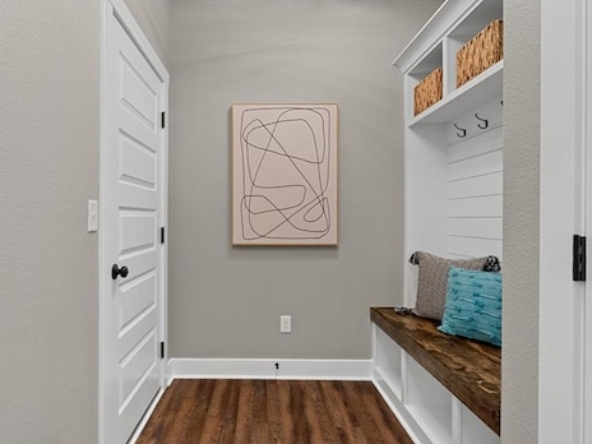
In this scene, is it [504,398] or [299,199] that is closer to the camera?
[504,398]

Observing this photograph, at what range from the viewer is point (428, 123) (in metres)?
2.95

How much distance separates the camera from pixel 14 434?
105 centimetres

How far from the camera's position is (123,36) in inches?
75.0

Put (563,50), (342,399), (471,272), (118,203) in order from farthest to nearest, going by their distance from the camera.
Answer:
(342,399) → (471,272) → (118,203) → (563,50)

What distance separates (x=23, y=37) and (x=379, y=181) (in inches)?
94.2

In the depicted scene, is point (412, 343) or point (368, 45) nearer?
point (412, 343)

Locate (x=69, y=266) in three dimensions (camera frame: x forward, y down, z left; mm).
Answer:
(1362, 150, 776)

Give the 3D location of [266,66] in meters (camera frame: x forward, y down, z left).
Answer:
(2.99, -1.13, 0.22)

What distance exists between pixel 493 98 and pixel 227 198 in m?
1.77

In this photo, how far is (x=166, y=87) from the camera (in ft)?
9.17

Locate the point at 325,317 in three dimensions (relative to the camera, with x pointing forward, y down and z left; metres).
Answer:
(3.01, 0.69, -0.21)

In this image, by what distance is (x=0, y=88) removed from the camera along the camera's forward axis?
3.23 feet

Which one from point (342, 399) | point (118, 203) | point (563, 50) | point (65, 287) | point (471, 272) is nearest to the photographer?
point (563, 50)

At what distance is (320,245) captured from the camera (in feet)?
9.81

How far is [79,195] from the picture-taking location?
143 cm

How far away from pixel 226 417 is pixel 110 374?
0.85 m

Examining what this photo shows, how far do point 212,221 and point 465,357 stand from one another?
6.03 ft

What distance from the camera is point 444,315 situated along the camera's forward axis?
2.31m

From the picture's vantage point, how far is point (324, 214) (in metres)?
2.96

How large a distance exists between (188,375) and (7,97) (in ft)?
7.84

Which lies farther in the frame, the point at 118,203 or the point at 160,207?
the point at 160,207

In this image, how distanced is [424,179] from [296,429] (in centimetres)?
187
